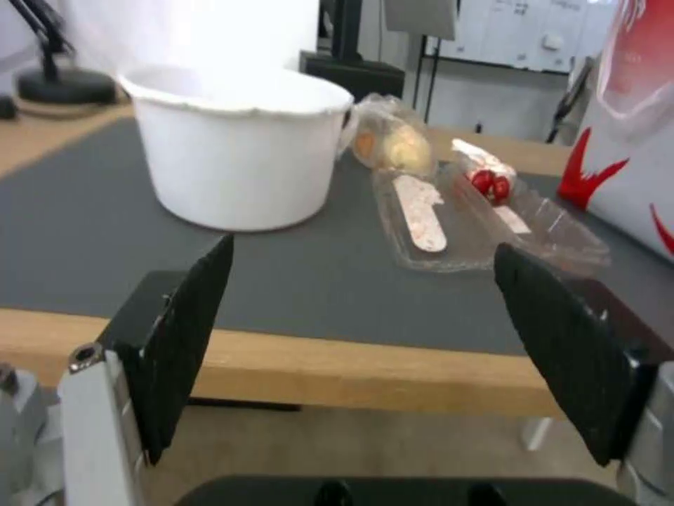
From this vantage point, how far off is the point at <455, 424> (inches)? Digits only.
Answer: 49.3
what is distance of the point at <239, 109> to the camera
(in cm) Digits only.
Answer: 26.8
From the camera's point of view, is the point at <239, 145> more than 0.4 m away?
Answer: no
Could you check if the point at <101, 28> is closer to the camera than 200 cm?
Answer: yes
